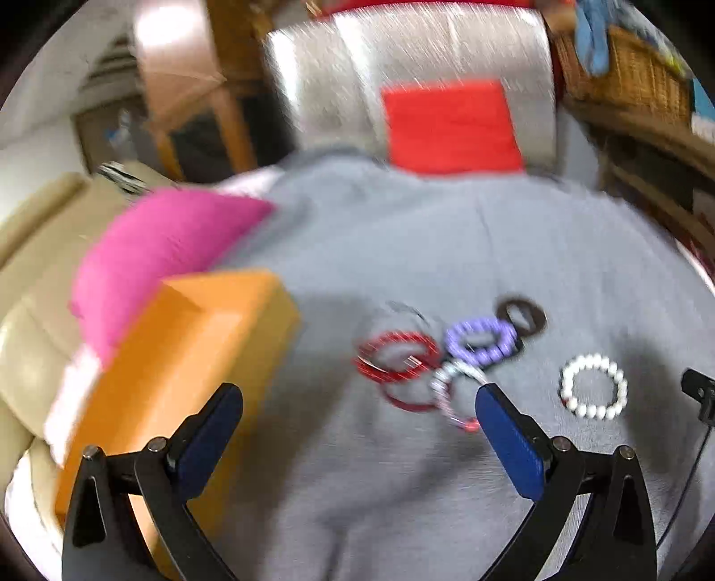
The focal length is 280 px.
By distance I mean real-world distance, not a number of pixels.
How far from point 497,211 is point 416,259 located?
0.662ft

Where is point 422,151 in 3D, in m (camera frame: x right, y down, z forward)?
(0.185, -0.437, 0.668)

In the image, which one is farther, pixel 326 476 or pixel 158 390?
pixel 158 390

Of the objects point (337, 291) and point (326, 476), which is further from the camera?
point (337, 291)

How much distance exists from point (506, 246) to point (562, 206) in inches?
9.39

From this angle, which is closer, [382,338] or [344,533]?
[344,533]

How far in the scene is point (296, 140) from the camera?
2.971 ft

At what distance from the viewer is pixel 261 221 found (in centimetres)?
44.9

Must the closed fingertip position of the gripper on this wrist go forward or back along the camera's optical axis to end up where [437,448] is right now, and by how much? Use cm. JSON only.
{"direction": "forward", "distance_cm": 2.9}

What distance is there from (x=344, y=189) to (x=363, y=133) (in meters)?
0.522

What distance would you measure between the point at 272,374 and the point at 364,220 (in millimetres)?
311

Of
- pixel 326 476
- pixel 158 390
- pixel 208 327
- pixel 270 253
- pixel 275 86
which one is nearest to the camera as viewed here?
pixel 326 476

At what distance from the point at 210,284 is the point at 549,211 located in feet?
1.755

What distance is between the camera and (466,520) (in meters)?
0.117

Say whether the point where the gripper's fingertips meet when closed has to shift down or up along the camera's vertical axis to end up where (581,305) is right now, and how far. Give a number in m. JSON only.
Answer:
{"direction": "up", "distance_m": 0.035}

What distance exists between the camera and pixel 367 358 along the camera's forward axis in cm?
23.3

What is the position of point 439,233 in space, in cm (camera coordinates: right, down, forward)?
(11.8, -10.4, 36.7)

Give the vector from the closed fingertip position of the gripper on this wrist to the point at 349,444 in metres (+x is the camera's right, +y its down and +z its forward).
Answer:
(-0.005, 0.063, 0.047)

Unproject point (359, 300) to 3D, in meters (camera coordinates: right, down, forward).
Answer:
(0.003, -0.006, 0.292)

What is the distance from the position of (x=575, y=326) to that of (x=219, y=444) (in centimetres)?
28.2

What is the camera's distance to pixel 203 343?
11.13 inches

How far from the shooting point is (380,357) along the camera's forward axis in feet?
0.760

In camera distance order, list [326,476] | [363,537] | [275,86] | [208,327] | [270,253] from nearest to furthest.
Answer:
[363,537], [326,476], [208,327], [270,253], [275,86]

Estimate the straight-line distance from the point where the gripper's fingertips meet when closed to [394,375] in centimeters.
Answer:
9.0

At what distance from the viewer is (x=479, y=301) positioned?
24.9 centimetres

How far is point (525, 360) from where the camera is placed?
7.45 inches

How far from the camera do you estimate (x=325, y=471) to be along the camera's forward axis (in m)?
0.163
